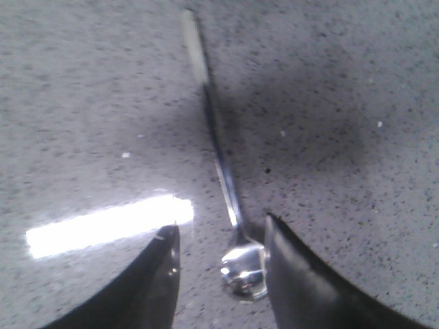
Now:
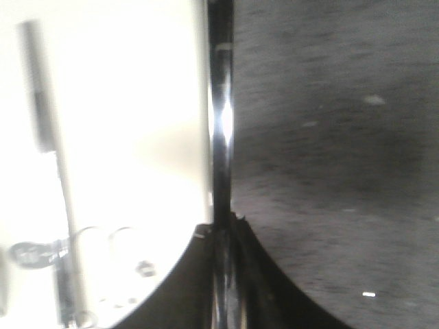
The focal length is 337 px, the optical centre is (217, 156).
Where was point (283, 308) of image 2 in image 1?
on the gripper
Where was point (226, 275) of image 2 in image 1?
moved
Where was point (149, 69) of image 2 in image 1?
out of view
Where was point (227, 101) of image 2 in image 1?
moved
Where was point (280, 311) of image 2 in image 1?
on the gripper
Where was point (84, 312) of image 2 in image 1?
out of view
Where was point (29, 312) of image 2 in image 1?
out of view
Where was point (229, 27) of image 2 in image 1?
moved
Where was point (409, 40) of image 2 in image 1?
[83, 62]
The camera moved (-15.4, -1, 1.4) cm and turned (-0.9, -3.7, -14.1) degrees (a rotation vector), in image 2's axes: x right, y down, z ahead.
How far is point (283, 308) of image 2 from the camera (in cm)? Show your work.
In image 1: it moves with the camera, so can't triangulate
Depth ≈ 6.7 cm
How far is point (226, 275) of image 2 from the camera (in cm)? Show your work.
In image 1: it moved, so can't triangulate
Depth ≈ 10.8 cm
